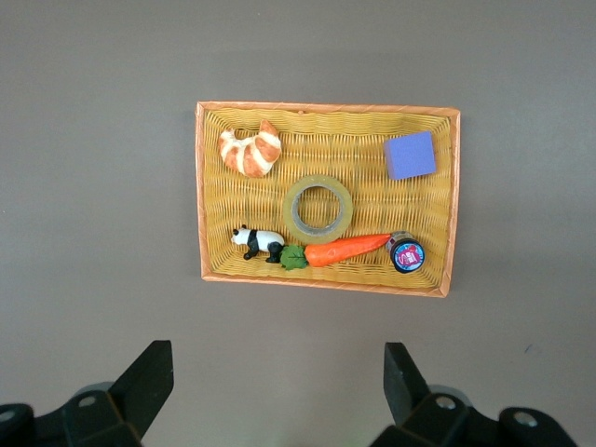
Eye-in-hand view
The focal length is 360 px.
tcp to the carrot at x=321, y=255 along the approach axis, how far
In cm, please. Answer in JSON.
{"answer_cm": 42.7}
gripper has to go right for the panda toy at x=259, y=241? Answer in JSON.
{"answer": false}
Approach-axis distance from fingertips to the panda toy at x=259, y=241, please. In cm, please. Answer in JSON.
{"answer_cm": 44.1}
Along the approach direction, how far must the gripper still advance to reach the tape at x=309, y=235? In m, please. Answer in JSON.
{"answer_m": 0.422}
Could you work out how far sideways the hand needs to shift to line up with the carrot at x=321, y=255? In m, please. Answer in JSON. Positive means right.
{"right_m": 0.043}
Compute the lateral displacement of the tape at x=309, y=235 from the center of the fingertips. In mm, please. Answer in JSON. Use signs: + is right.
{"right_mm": 23}
